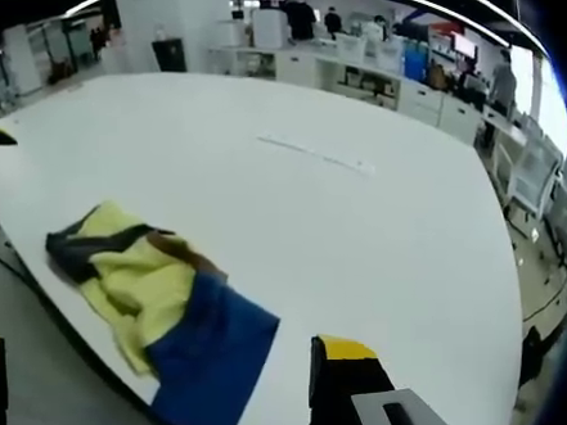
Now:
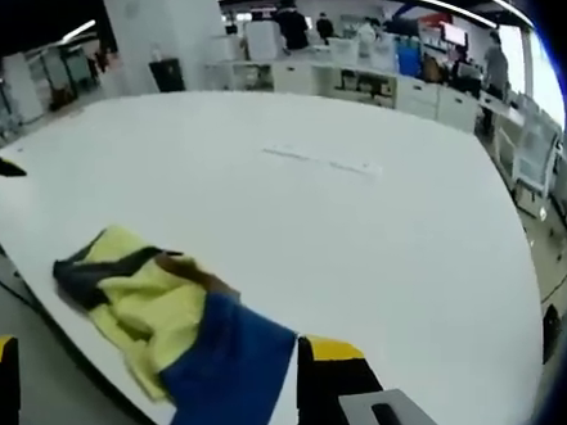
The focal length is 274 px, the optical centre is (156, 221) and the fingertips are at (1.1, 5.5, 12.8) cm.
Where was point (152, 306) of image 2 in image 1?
[142, 282]
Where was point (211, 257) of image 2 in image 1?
[202, 238]
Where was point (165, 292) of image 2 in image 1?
[155, 269]
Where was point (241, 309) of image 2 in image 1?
[228, 292]
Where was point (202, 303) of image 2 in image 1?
[190, 282]
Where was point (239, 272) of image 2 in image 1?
[229, 256]
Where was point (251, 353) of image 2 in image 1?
[236, 336]
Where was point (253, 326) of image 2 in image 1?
[240, 310]
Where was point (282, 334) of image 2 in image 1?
[266, 319]
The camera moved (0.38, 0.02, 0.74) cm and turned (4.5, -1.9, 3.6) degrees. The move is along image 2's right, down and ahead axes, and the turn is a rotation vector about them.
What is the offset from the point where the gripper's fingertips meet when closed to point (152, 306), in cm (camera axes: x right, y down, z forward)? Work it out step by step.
Match in image 1: (142, 282)
Lens distortion: small
Corrected for the turn = (142, 282) rotated by (-4.5, 1.9, -3.6) degrees = (156, 305)
Disparity in x = 156 − 152 = 4 px, too small to triangulate
Estimated depth ≈ 30.3 cm
Right of the camera ≈ -0.4 cm
Down from the camera ≈ 9.8 cm
From the fingertips = (right, down, depth) − fingertips = (-0.4, 9.8, 30.3) − (1.1, 5.5, 12.8) = (-1.5, 4.3, 17.5) cm
Between the fingers? no
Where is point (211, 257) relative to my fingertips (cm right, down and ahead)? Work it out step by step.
Match in image 1: (202, 238)
Lens distortion: small
Corrected for the turn = (202, 238) rotated by (-4.5, 1.9, -3.6) degrees = (213, 257)
Disparity in x = 213 − 211 = 2 px, too small to triangulate
Estimated depth ≈ 38.1 cm
Right of the camera ≈ 7.9 cm
Down from the camera ≈ 5.2 cm
From the fingertips = (right, down, depth) − fingertips = (7.9, 5.2, 38.1) − (1.1, 5.5, 12.8) = (6.8, -0.3, 25.3) cm
Between the fingers? no
